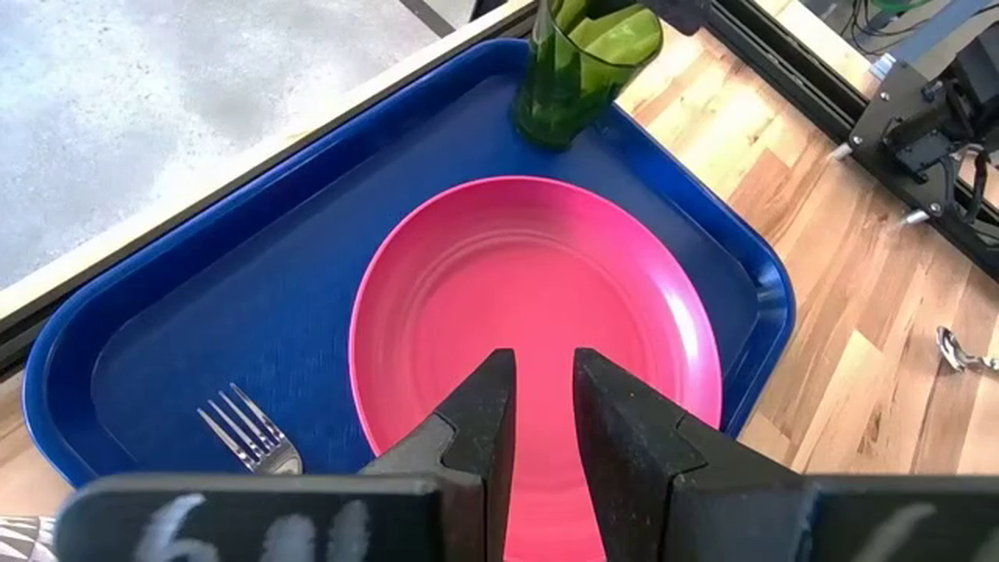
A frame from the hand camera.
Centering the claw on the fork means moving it 5.6 inches left and 5.2 inches down.
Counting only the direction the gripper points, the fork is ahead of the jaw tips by 5.4 inches.
